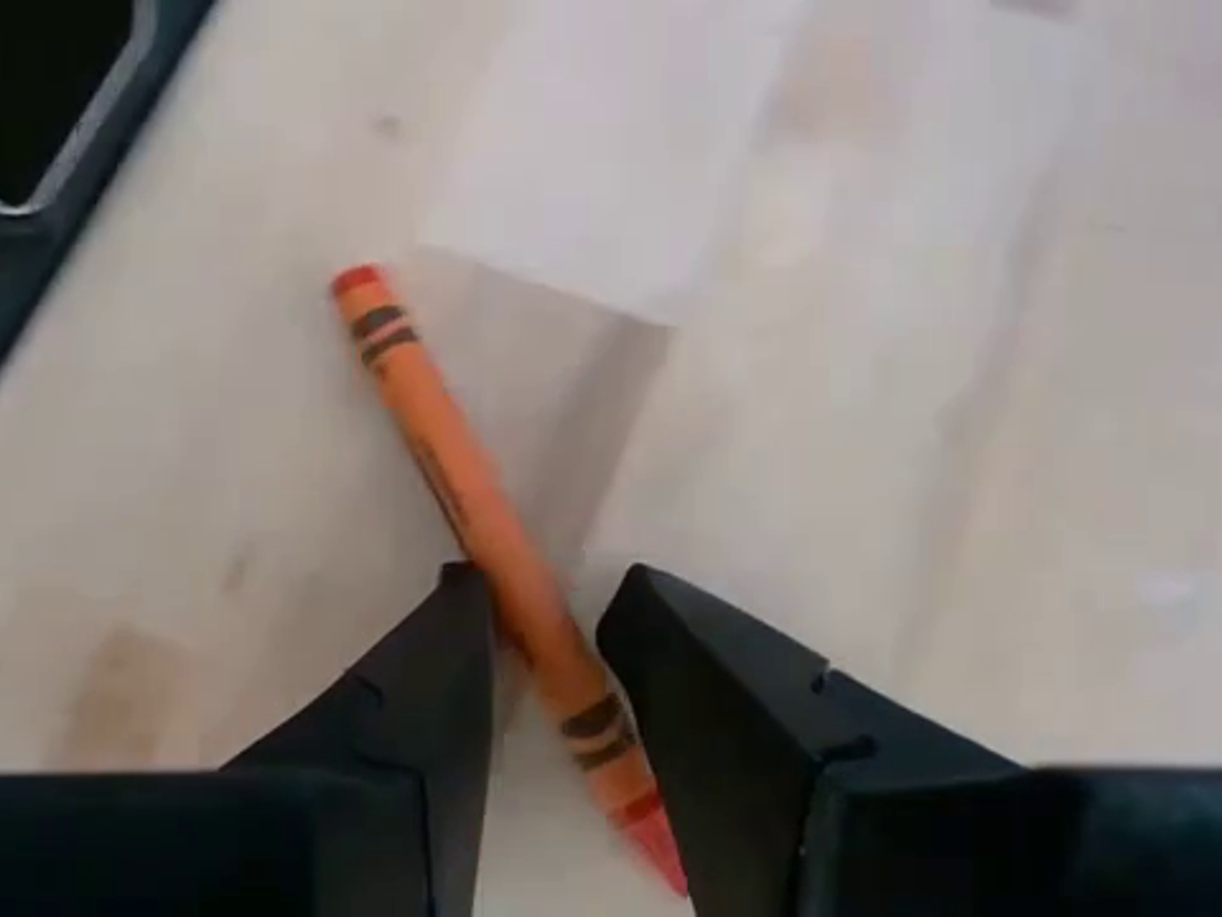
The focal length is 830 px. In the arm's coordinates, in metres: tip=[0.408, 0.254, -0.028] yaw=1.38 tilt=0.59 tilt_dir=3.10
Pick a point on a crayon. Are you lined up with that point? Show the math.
Crayon: pixel (581, 701)
Where the gripper would land: (582, 597)
Gap right in the image ≈ 0.000 m
Gap up in the image ≈ -0.012 m
Image right, in the arm's axes = (cos(yaw), sin(yaw)) = (cos(1.38), sin(1.38)) = (0.190, 0.982)
Image up, in the arm's axes = (-sin(yaw), cos(yaw)) = (-0.982, 0.190)
Move = gap right × image right + gap up × image up = 0.000 × (0.190, 0.982) + (-0.012) × (-0.982, 0.190) = (0.012, -0.002) m
Goal = tip + move = (0.408, 0.254) + (0.012, -0.002) = (0.420, 0.252) m
Distance to move = √(0.012² + (-0.002)²) = 0.012 m
Lined up (within 0.02 m)? 0.012 < 0.02, so yes
